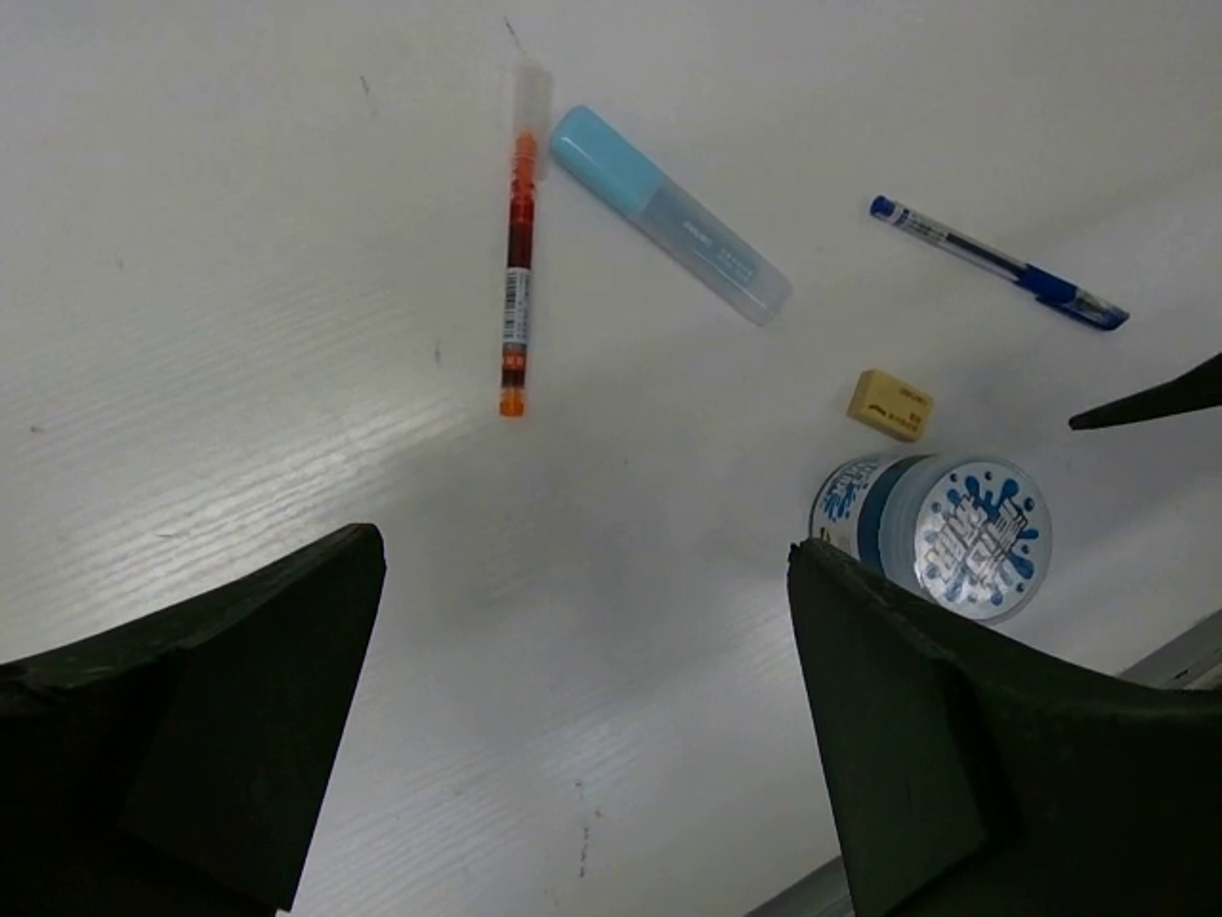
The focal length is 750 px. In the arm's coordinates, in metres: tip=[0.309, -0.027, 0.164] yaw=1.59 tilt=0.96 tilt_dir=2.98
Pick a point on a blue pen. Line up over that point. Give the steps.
Blue pen: pixel (1058, 295)
Spot straight below the gripper: (502, 528)
Gap right in the picture ≈ 0.266 m
Gap up in the picture ≈ 0.113 m
Picture right, in the arm's axes = (cos(yaw), sin(yaw)) = (cos(1.59), sin(1.59)) = (-0.019, 1.000)
Picture up, in the arm's axes = (-sin(yaw), cos(yaw)) = (-1.000, -0.019)
Move = gap right × picture right + gap up × picture up = 0.266 × (-0.019, 1.000) + 0.113 × (-1.000, -0.019) = (-0.118, 0.264) m
New position = tip + move = (0.309, -0.027) + (-0.118, 0.264) = (0.191, 0.237) m
Distance to move = √((-0.118)² + 0.264²) = 0.289 m
Lined up before the move (within 0.02 m)? 0.289 ≥ 0.02, so no
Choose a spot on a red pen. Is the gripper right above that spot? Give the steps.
Red pen: pixel (531, 85)
Spot straight below the gripper: (502, 528)
Gap right in the picture ≈ 0.008 m
Gap up in the picture ≈ 0.180 m
Picture right, in the arm's axes = (cos(yaw), sin(yaw)) = (cos(1.59), sin(1.59)) = (-0.019, 1.000)
Picture up, in the arm's axes = (-sin(yaw), cos(yaw)) = (-1.000, -0.019)
Move = gap right × picture right + gap up × picture up = 0.008 × (-0.019, 1.000) + 0.180 × (-1.000, -0.019) = (-0.180, 0.005) m
New position = tip + move = (0.309, -0.027) + (-0.180, 0.005) = (0.129, -0.022) m
Distance to move = √((-0.180)² + 0.005²) = 0.180 m
Lined up (within 0.02 m)? 0.180 ≥ 0.02, so no
